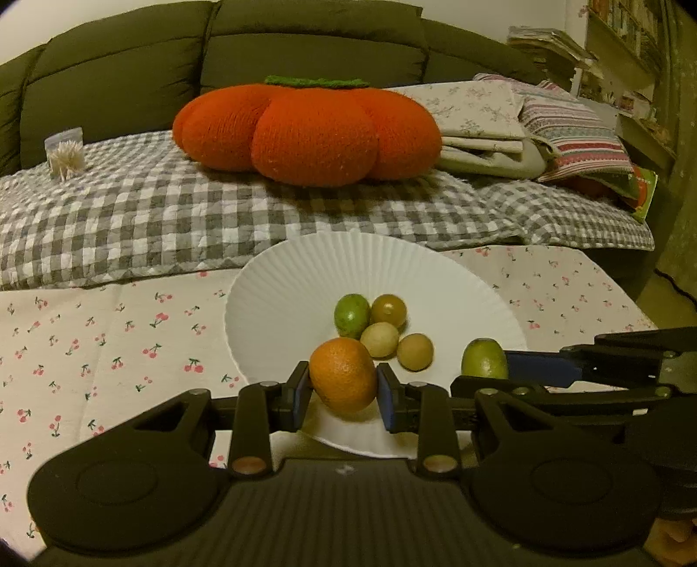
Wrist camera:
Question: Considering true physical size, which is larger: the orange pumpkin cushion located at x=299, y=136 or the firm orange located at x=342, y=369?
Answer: the orange pumpkin cushion

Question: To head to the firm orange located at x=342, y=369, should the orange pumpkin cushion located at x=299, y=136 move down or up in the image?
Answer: down

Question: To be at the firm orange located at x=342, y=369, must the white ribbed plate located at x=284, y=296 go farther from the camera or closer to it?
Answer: closer

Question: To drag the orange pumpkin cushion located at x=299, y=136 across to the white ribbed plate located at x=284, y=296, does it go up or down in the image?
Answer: down

